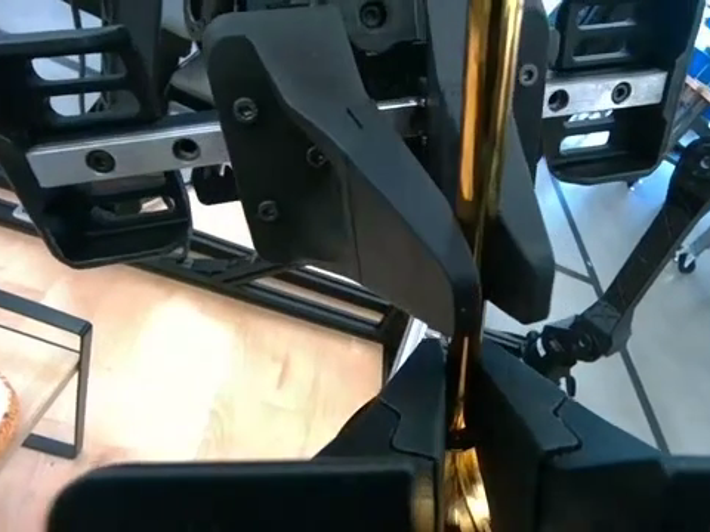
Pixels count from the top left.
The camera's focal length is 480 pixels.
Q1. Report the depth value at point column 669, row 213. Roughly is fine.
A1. 20 inches

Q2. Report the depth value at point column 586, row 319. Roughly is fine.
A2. 24 inches

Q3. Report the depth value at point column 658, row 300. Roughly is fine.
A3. 118 inches

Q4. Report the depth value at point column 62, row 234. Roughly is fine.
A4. 5 inches

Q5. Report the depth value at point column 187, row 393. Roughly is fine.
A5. 20 inches

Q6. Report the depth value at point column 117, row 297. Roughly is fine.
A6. 22 inches

